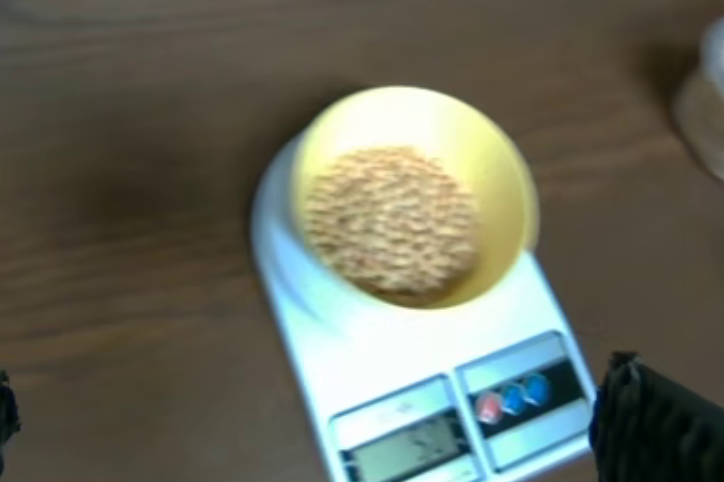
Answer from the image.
My fingers vs the pale yellow bowl seen at x=390, y=116: how far apart, left to right? Tell me briefly.
1.8 inches right, roughly.
Exercise: find the lateral displacement from the fingertips to the white scale seen at x=449, y=389. Tell me briefly.
Best guess: 2.9 inches right.
Along the approach vector, what's the offset from the TCP to the white scale seen at x=449, y=389? Tell me briefly.
About 6.7 inches.
Along the direction of approach, how far does the pale yellow bowl seen at x=390, y=116 lie ahead of the tips? Tell me briefly.
Something like 9.7 inches.
